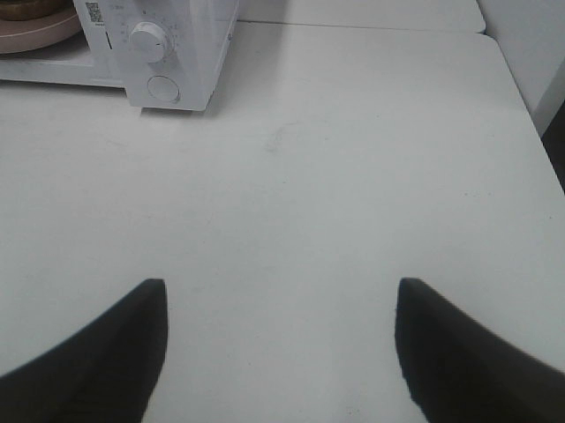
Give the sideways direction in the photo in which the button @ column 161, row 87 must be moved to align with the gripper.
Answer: right
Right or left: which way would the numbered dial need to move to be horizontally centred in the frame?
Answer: right
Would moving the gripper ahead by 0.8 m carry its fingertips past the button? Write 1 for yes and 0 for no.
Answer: 1
